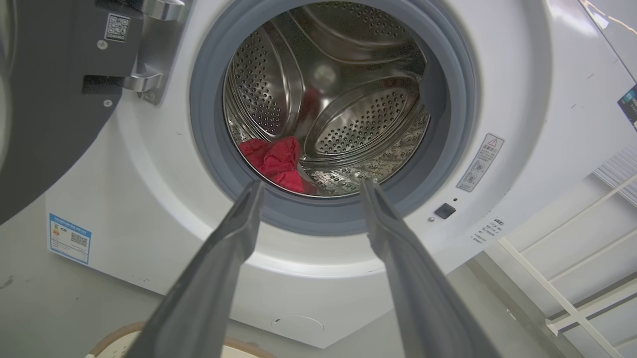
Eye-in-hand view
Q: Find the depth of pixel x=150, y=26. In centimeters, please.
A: 24.1 centimeters
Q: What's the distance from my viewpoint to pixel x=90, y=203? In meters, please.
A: 0.354 meters
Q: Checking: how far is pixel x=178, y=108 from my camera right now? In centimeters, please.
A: 29.6 centimeters
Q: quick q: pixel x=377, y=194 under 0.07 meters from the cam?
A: no
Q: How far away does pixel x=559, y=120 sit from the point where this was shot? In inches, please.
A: 10.6 inches
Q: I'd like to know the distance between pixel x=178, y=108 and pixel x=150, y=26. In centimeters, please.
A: 8.8 centimeters
